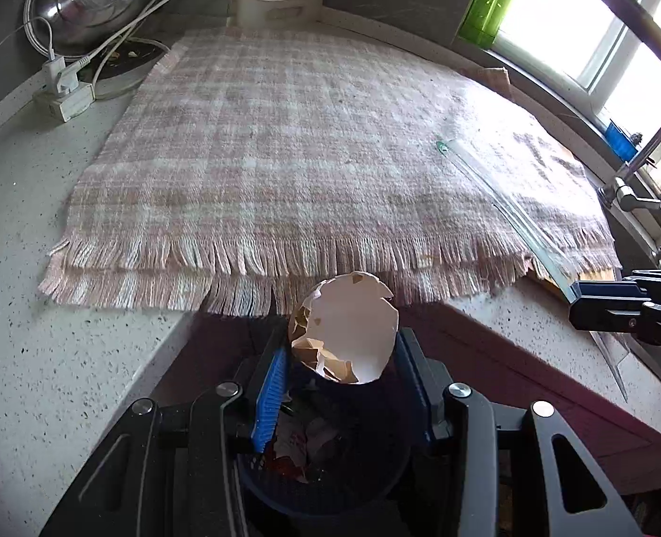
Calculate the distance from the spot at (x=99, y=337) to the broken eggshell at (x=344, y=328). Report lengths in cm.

Approx. 14.7 centimetres.

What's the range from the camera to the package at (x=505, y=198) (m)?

Approx. 0.233 metres.

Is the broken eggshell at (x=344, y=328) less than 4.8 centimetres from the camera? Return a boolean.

False

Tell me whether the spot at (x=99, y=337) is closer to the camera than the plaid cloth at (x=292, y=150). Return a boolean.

True

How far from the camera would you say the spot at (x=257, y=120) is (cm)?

Approx. 24.1 centimetres.

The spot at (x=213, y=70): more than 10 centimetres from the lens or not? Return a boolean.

True

